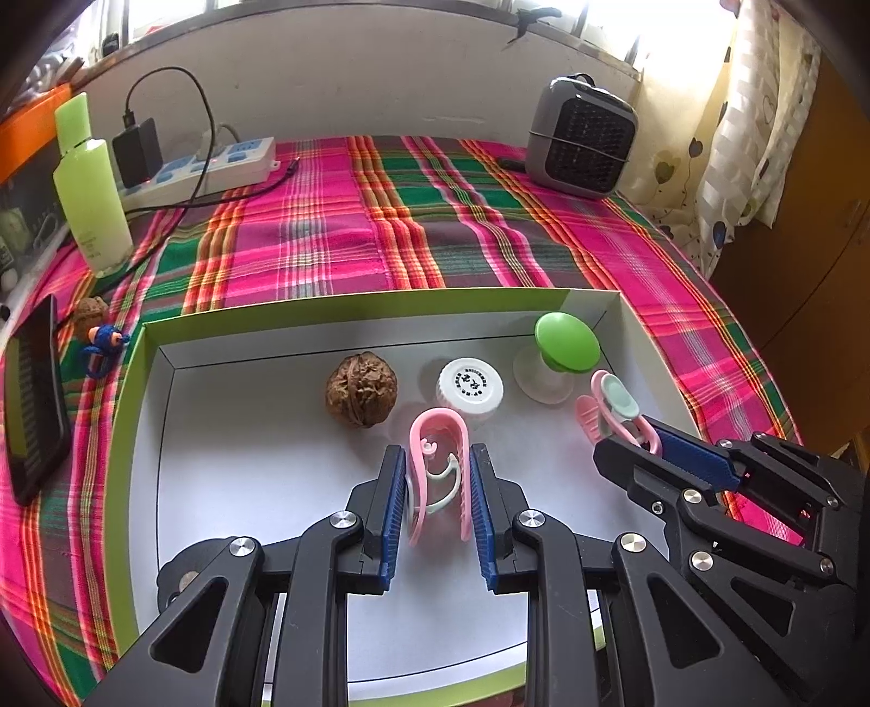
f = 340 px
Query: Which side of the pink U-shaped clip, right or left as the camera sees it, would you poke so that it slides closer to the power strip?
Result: right
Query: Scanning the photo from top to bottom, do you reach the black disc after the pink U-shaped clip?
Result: yes
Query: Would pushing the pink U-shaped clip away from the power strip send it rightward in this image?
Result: yes
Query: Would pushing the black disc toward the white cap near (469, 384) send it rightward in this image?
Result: yes
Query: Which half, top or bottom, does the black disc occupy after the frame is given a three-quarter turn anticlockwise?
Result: top
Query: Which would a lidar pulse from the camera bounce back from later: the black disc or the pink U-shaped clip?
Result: the pink U-shaped clip
